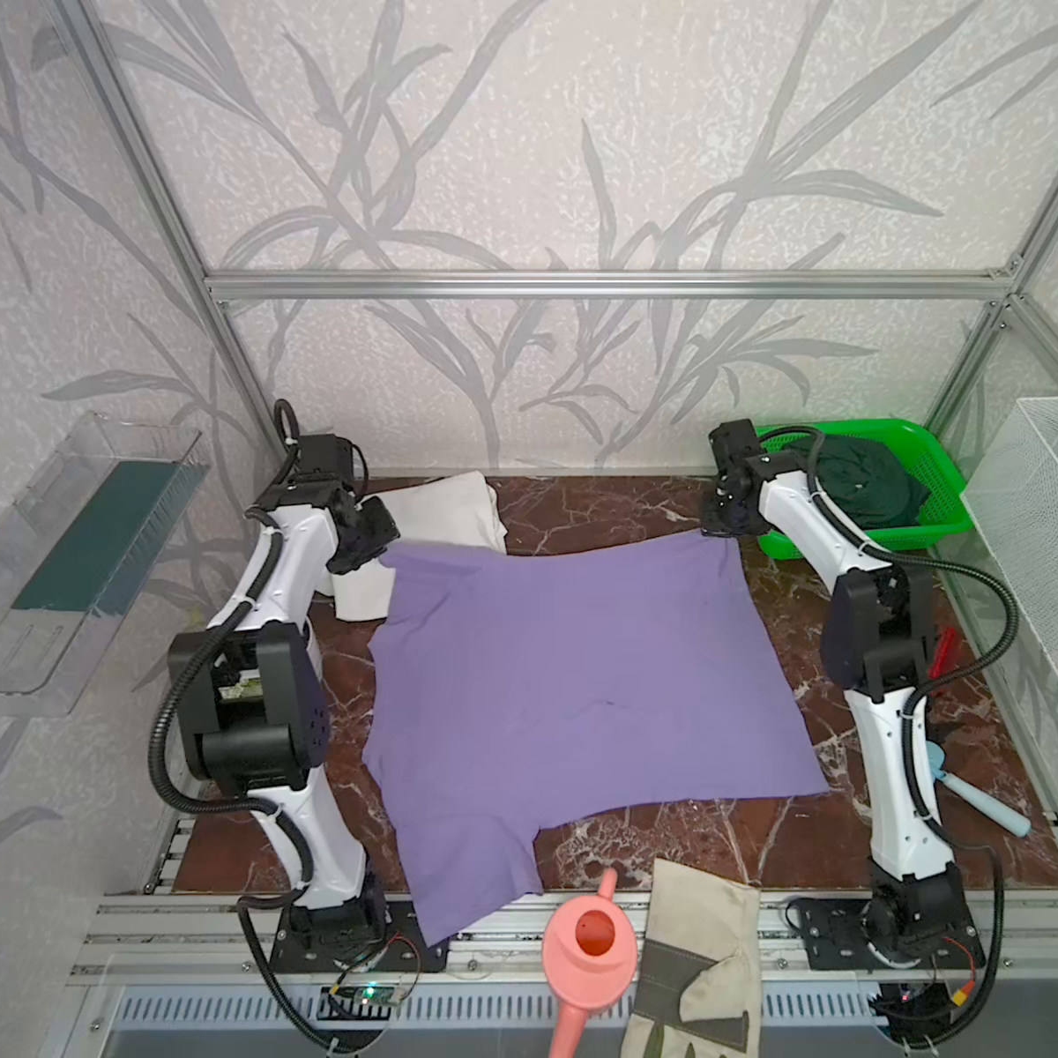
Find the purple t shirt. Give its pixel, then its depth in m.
(505, 704), 0.923 m
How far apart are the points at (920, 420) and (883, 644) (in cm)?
73.1
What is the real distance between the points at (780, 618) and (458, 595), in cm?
51.6
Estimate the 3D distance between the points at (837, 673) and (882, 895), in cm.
23.4
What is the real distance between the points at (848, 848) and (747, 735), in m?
0.179
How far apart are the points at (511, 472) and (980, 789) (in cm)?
90.1
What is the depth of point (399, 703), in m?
0.941
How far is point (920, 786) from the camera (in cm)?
64.4
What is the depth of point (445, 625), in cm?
103.0
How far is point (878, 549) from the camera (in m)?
0.652
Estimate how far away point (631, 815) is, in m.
0.840
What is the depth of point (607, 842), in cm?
82.1
